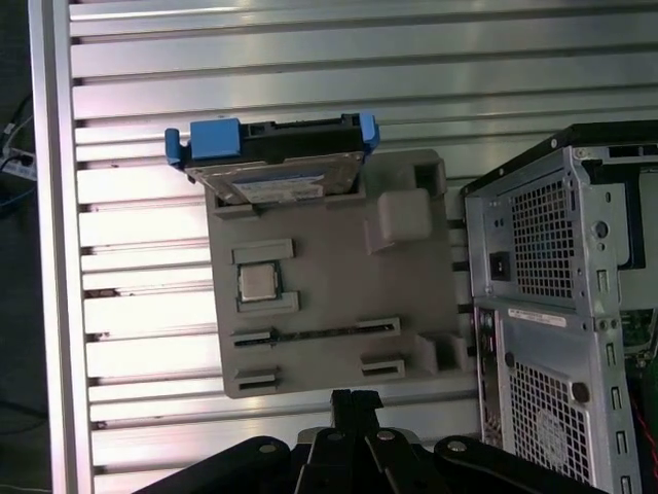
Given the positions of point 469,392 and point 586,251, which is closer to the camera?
point 586,251

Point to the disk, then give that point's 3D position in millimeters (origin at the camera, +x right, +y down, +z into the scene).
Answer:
[272,177], at (-34, -47, 256)

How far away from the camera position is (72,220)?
373mm

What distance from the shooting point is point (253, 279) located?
0.36 metres

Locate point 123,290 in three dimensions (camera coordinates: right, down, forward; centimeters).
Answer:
(-18.8, 3.5, 37.5)

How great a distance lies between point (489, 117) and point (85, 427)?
1.552 ft

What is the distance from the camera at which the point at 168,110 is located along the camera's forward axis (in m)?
0.38

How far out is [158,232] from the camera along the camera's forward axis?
1.231 ft

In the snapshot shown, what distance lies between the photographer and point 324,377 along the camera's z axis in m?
0.37

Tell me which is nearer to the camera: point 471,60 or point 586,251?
point 586,251

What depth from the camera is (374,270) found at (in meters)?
0.37

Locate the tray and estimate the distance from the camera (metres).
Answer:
(329, 308), 0.368 metres

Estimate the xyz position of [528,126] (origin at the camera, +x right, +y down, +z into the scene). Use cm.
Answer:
(19.4, -12.2, 38.8)

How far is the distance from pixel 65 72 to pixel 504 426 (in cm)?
49.6

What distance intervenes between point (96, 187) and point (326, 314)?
0.24m

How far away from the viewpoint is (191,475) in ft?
0.31

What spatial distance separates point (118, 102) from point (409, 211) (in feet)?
1.01

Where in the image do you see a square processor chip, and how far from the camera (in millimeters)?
(257, 281), 359 millimeters

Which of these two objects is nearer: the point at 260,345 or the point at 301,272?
the point at 260,345

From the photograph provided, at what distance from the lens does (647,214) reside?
0.734 feet
